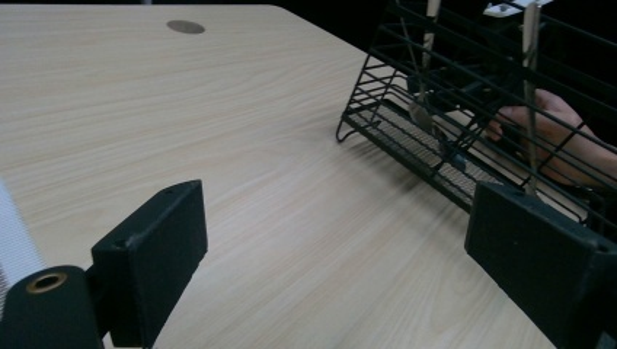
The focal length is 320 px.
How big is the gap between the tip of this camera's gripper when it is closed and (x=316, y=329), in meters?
0.097

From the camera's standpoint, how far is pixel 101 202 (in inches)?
7.74

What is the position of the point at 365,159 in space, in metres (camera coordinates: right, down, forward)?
(0.055, -0.015, 0.304)

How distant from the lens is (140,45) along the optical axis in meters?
0.363

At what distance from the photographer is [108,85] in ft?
0.952

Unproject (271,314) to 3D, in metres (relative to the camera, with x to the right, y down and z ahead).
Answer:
(-0.020, 0.076, 0.172)

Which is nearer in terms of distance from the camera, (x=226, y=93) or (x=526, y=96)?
(x=526, y=96)

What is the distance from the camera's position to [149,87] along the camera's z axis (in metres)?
0.303

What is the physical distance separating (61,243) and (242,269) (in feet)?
0.325

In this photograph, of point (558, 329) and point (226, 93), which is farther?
point (226, 93)

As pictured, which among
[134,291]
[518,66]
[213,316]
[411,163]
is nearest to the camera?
[134,291]

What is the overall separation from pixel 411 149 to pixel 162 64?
28.3cm

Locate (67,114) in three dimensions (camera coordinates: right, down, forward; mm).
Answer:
(-191, -48, 248)

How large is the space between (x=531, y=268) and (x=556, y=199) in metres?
0.330

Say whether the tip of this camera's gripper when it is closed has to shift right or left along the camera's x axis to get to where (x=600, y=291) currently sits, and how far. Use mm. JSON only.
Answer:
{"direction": "right", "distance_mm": 48}

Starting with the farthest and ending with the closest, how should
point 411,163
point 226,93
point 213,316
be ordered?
point 226,93, point 411,163, point 213,316

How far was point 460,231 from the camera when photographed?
260 millimetres

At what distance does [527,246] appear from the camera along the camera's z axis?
0.076m

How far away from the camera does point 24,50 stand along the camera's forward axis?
29.9 centimetres

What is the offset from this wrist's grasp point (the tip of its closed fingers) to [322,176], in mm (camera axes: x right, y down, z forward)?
(2, -6, 155)

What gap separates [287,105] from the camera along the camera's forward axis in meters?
0.342

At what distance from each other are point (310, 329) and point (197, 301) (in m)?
0.063

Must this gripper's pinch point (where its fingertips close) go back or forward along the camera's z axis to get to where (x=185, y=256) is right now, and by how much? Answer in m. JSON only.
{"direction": "back", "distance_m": 0.031}

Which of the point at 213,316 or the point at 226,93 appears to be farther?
the point at 226,93

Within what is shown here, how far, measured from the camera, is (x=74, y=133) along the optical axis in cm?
23.6

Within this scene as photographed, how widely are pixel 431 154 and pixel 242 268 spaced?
0.236 m

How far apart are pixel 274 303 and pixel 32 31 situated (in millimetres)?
380
